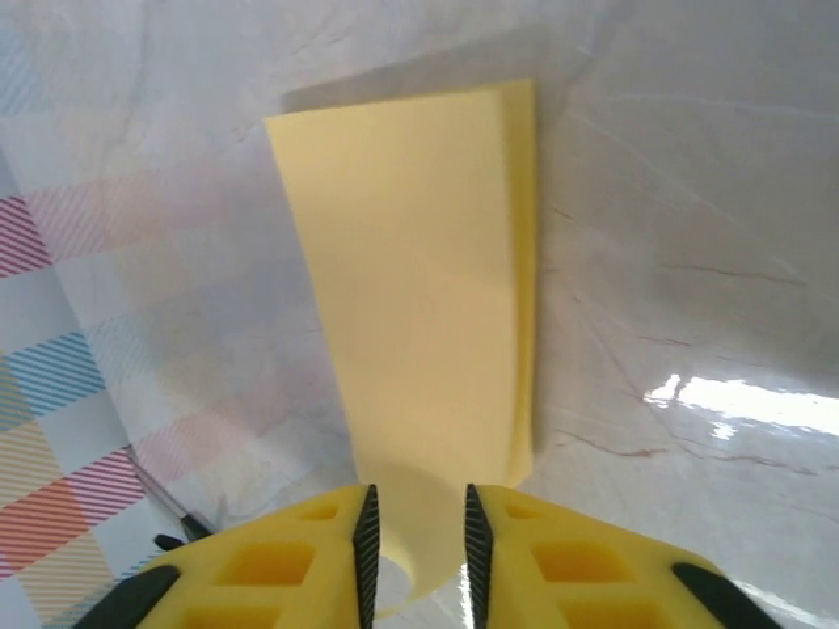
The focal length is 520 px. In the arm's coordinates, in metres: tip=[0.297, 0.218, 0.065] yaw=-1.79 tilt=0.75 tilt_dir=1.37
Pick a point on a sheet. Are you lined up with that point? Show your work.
Sheet: pixel (420, 302)
Spot straight below the gripper: (575, 377)
Error right in the picture: about -0.050 m
Error up in the picture: about 0.006 m
Picture right, in the arm's axes = (cos(yaw), sin(yaw)) = (cos(-1.79), sin(-1.79)) = (-0.217, -0.976)
Picture up, in the arm's axes = (-sin(yaw), cos(yaw)) = (0.976, -0.217)
Move = error right * picture right + error up * picture up = -0.050 * (-0.217, -0.976) + 0.006 * (0.976, -0.217) = (0.017, 0.047) m
Goal = tip + move = (0.297, 0.218) + (0.017, 0.047) = (0.314, 0.265) m
Length of the move = sqrt(0.017^2 + 0.047^2) = 0.050 m
Lined up (within 0.02 m)? 0.050 >= 0.02, so no
